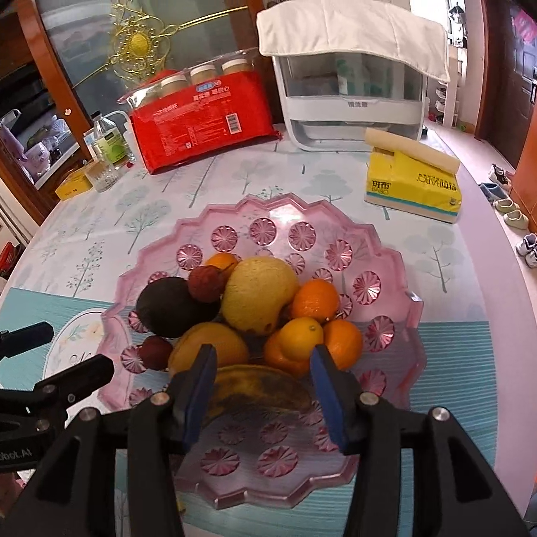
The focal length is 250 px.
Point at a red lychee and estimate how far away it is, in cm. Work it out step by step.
Location: (205, 283)
Edges: (199, 301), (213, 265)
Size in the image = sqrt((213 - 199)^2 + (301 - 265)^2) = 39 px
Actual size: about 3.3 cm
Depth = focal length * actual size / size in the image = 250 * 3.3 / 39 = 21.2 cm
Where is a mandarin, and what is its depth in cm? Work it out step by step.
Location: (314, 300)
Edges: (294, 297), (339, 303)
Size in the image = sqrt((339 - 294)^2 + (303 - 297)^2) = 45 px
Actual size: about 3.7 cm
Depth = focal length * actual size / size in the image = 250 * 3.7 / 45 = 20.6 cm
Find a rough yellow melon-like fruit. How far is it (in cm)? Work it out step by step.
Location: (258, 291)
Edges: (229, 278), (284, 309)
Size in the image = sqrt((284 - 229)^2 + (309 - 278)^2) = 63 px
Actual size: about 5.2 cm
Depth = focal length * actual size / size in the image = 250 * 5.2 / 63 = 20.6 cm
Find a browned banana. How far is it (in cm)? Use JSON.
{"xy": [262, 393], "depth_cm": 15.4}
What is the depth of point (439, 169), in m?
0.253
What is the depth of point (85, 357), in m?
0.271
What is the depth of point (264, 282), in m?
0.199
